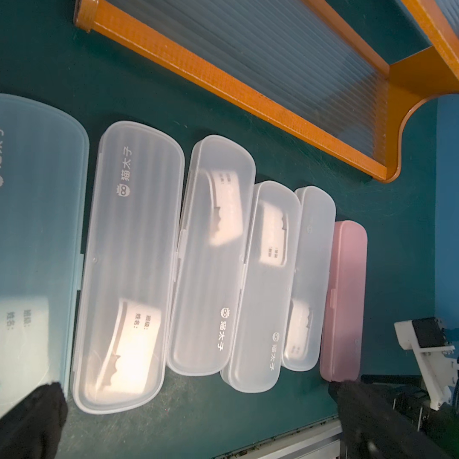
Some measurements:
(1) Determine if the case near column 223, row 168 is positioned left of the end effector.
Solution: no
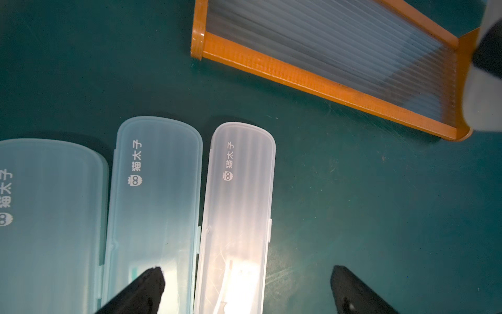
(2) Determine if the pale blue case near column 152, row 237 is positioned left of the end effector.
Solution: yes
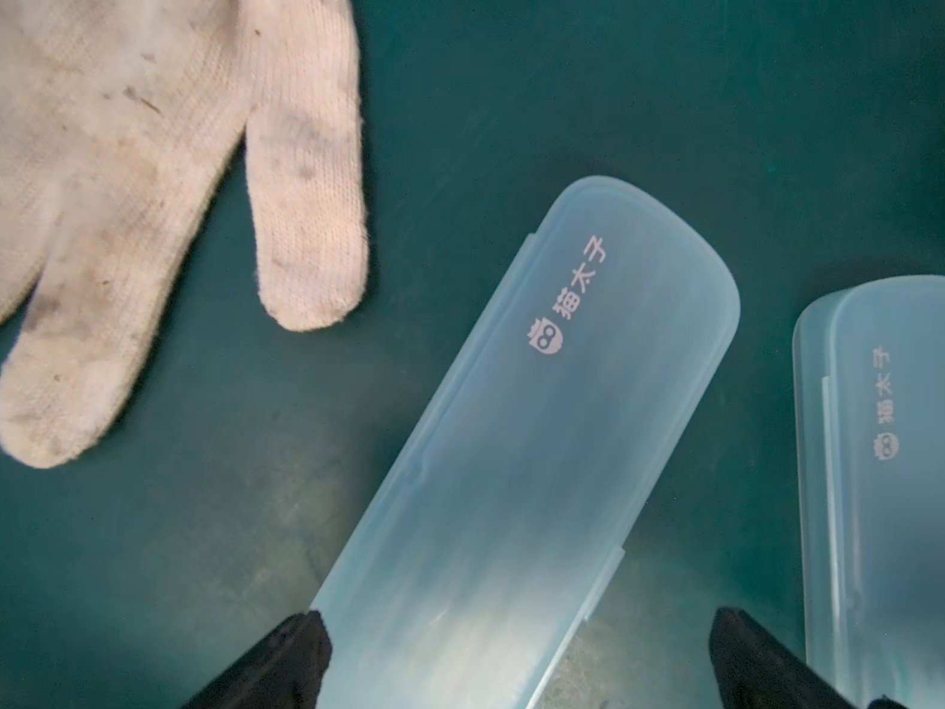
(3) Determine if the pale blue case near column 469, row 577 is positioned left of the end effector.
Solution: yes
